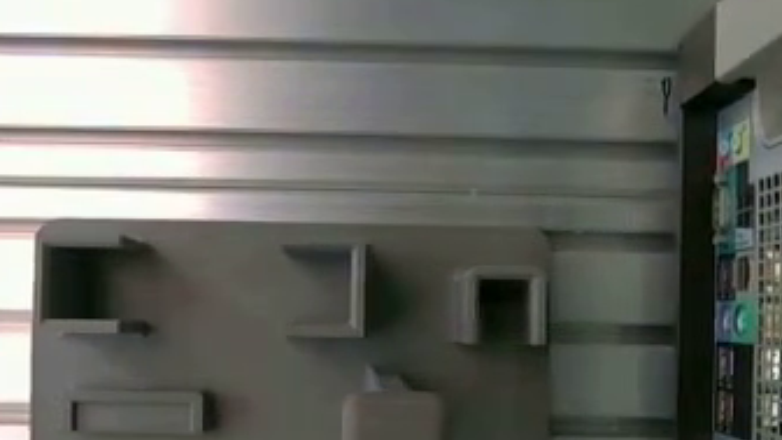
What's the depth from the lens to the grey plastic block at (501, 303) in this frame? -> around 38.2 cm
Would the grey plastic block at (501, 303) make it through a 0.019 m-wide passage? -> no
